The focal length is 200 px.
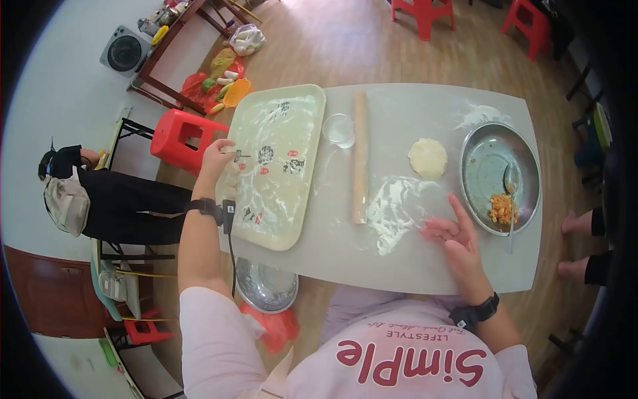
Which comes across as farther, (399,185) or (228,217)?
(228,217)

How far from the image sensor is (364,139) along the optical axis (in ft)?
1.231

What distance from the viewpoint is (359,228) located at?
1.256ft

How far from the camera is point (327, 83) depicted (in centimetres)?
105.3

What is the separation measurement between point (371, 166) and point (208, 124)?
101.5 cm

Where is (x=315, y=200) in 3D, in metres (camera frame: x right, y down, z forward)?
(0.015, 0.015, 0.422)

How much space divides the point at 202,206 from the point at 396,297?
18.49 inches

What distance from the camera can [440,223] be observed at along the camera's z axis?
27.7 centimetres

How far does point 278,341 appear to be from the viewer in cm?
79.5

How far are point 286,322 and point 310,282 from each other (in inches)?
9.92

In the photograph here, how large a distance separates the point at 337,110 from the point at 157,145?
104.5 centimetres

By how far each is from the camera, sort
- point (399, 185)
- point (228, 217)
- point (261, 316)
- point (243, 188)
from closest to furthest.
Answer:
point (399, 185) → point (228, 217) → point (243, 188) → point (261, 316)

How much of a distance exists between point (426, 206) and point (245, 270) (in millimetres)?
922

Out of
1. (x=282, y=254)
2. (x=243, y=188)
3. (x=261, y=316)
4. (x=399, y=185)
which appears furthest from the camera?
(x=261, y=316)

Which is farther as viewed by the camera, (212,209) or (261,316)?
(261,316)

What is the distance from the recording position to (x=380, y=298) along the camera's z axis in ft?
1.259

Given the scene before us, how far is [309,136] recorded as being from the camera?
0.445 m

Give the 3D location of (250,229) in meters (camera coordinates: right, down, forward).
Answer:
(-0.140, 0.090, 0.479)

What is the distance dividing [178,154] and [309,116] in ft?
2.690

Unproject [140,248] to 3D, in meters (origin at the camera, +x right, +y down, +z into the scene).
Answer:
(-1.569, 0.515, 1.371)

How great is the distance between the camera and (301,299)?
87.9 centimetres

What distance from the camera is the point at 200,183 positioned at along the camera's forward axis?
37.2 cm

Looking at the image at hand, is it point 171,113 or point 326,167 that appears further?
point 171,113
